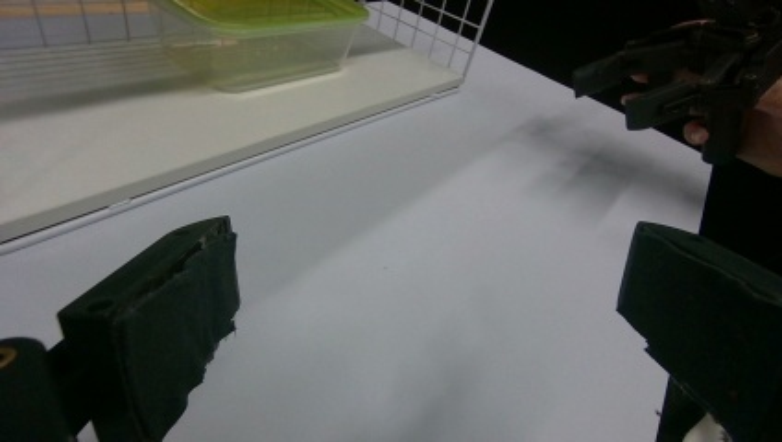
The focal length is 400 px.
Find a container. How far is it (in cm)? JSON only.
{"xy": [251, 43], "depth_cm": 26.5}
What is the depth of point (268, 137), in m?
0.253
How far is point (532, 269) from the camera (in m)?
0.240
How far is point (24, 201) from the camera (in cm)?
17.1
